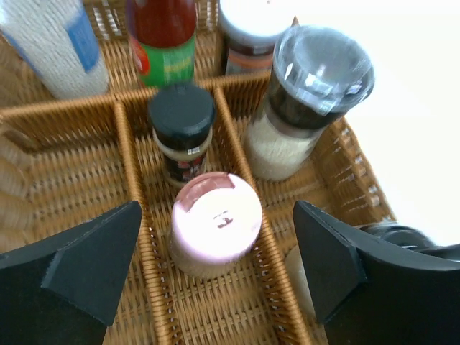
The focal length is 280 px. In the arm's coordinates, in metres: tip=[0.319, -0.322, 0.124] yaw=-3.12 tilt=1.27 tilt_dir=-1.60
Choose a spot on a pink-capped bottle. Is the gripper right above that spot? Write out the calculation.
Pink-capped bottle: at (216, 225)
Where the gripper would land: (215, 207)
Error right in the image: about 0.000 m
Error up in the image: about -0.010 m
Image right, in the arm's axes = (cos(yaw), sin(yaw)) = (cos(-3.12), sin(-3.12)) = (-1.000, -0.022)
Image up, in the arm's axes = (-sin(yaw), cos(yaw)) = (0.022, -1.000)
Move = error right * image right + error up * image up = 0.000 * (-1.000, -0.022) + (-0.010) * (0.022, -1.000) = (0.000, 0.010) m
New position = tip + move = (0.319, -0.322) + (0.000, 0.010) = (0.319, -0.312) m
Length of the move = sqrt(0.000^2 + 0.010^2) = 0.010 m
Lined up (within 0.02 m)? 0.010 < 0.02, so yes
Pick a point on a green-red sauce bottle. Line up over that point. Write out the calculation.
Green-red sauce bottle: at (164, 43)
Where the gripper would land: (215, 207)
Error right in the image: about -0.037 m
Error up in the image: about 0.126 m
Image right, in the arm's axes = (cos(yaw), sin(yaw)) = (cos(-3.12), sin(-3.12)) = (-1.000, -0.022)
Image up, in the arm's axes = (-sin(yaw), cos(yaw)) = (0.022, -1.000)
Move = error right * image right + error up * image up = -0.037 * (-1.000, -0.022) + 0.126 * (0.022, -1.000) = (0.040, -0.125) m
New position = tip + move = (0.319, -0.322) + (0.040, -0.125) = (0.359, -0.447) m
Length of the move = sqrt(0.040^2 + (-0.125)^2) = 0.131 m
Lined up to begin with (within 0.02 m)? 0.131 >= 0.02, so no
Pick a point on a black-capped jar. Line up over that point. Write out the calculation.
Black-capped jar: at (181, 129)
Where the gripper would land: (215, 207)
Error right in the image: about -0.021 m
Error up in the image: about 0.046 m
Image right, in the arm's axes = (cos(yaw), sin(yaw)) = (cos(-3.12), sin(-3.12)) = (-1.000, -0.022)
Image up, in the arm's axes = (-sin(yaw), cos(yaw)) = (0.022, -1.000)
Move = error right * image right + error up * image up = -0.021 * (-1.000, -0.022) + 0.046 * (0.022, -1.000) = (0.022, -0.046) m
New position = tip + move = (0.319, -0.322) + (0.022, -0.046) = (0.341, -0.368) m
Length of the move = sqrt(0.022^2 + (-0.046)^2) = 0.051 m
Lined up to begin with (within 0.02 m)? 0.051 >= 0.02, so no
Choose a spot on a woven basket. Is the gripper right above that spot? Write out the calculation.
Woven basket: at (72, 180)
Where the gripper would land: (215, 207)
Error right in the image: about -0.115 m
Error up in the image: about 0.049 m
Image right, in the arm's axes = (cos(yaw), sin(yaw)) = (cos(-3.12), sin(-3.12)) = (-1.000, -0.022)
Image up, in the arm's axes = (-sin(yaw), cos(yaw)) = (0.022, -1.000)
Move = error right * image right + error up * image up = -0.115 * (-1.000, -0.022) + 0.049 * (0.022, -1.000) = (0.116, -0.046) m
New position = tip + move = (0.319, -0.322) + (0.116, -0.046) = (0.435, -0.368) m
Length of the move = sqrt(0.116^2 + (-0.046)^2) = 0.125 m
Lined up (within 0.02 m)? 0.125 >= 0.02, so no
